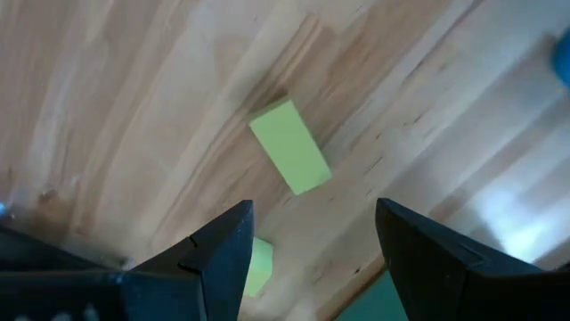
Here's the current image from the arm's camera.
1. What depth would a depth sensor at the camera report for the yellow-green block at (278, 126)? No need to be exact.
18 centimeters
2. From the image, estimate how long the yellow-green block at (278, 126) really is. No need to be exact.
6 centimeters
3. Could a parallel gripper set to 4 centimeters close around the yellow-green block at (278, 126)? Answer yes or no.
Yes
